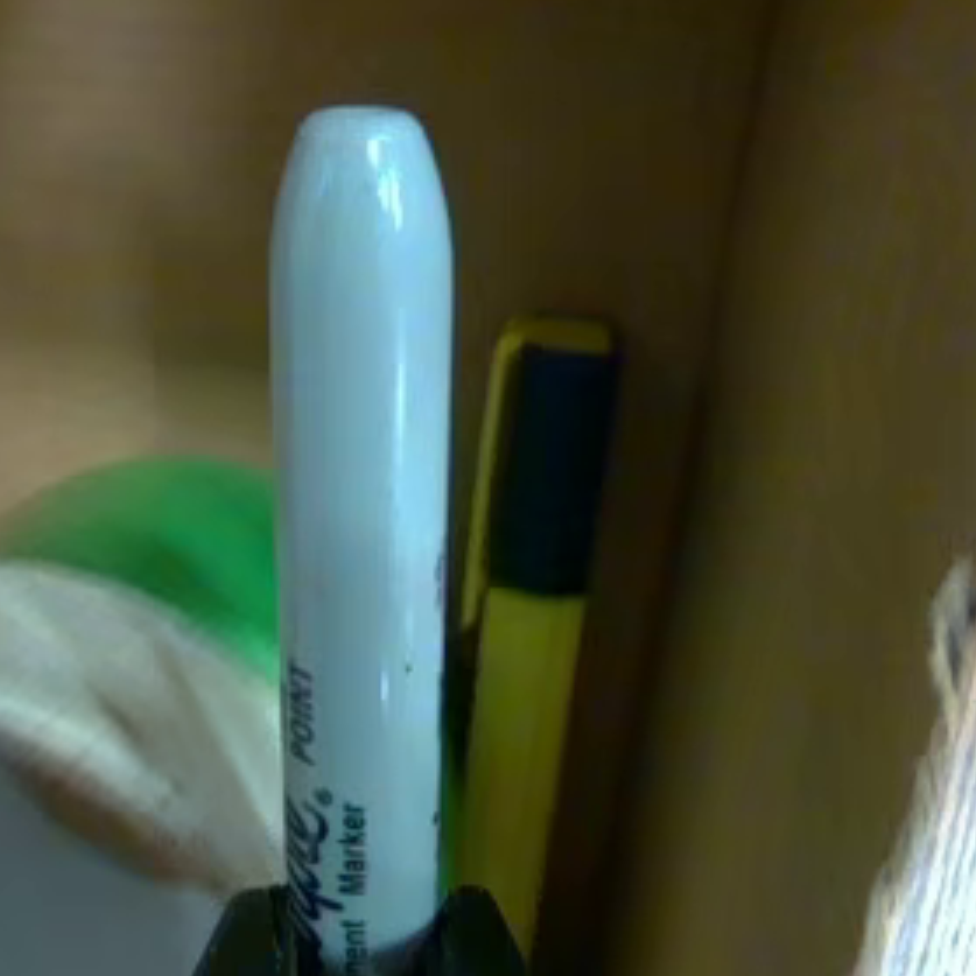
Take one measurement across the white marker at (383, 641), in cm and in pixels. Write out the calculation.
Actual size ≈ 1.0 cm
Endpoints: (285, 641), (442, 641)
Size in pixels = 442 − 285 = 157 px
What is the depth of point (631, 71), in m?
0.149
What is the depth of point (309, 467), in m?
0.071
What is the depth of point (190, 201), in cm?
16.2
